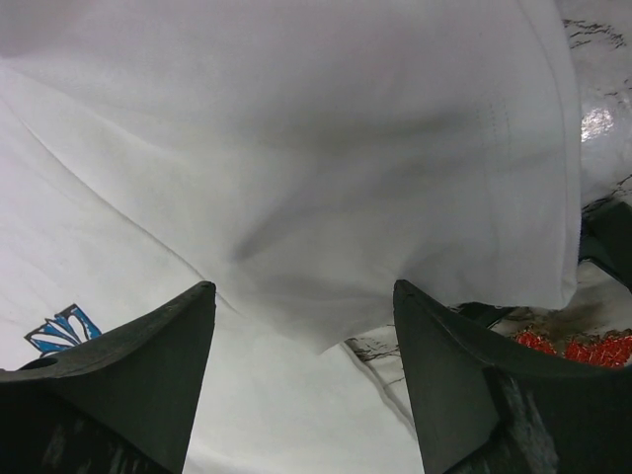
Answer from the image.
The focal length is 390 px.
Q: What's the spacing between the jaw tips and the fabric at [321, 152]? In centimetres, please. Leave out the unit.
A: 5.5
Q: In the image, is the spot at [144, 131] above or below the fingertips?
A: above
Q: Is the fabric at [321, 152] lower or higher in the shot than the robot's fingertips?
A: higher
